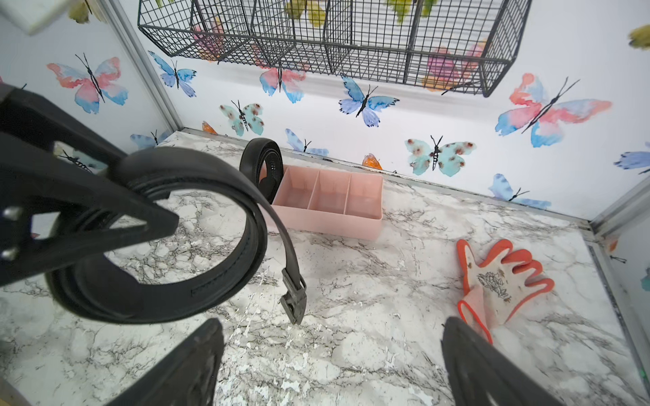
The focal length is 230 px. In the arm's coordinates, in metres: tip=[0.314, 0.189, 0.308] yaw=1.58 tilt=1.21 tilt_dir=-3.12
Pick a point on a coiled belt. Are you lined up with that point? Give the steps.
Coiled belt: at (158, 301)
Going straight down, the gripper lands at: (330, 399)
Gap right in the picture ~ -0.141 m
Gap up in the picture ~ 0.041 m
Picture right, in the arm's axes = (cos(yaw), sin(yaw)) = (cos(1.58), sin(1.58)) = (-0.009, 1.000)
Picture up, in the arm's axes = (-sin(yaw), cos(yaw)) = (-1.000, -0.009)
Move = gap right * picture right + gap up * picture up = -0.141 * (-0.009, 1.000) + 0.041 * (-1.000, -0.009) = (-0.040, -0.141) m
Goal = tip + move = (0.314, 0.189) + (-0.040, -0.141) = (0.274, 0.048) m
Distance to move = sqrt((-0.040)**2 + (-0.141)**2) = 0.147 m
Lined up (within 0.02 m)? 0.147 >= 0.02, so no
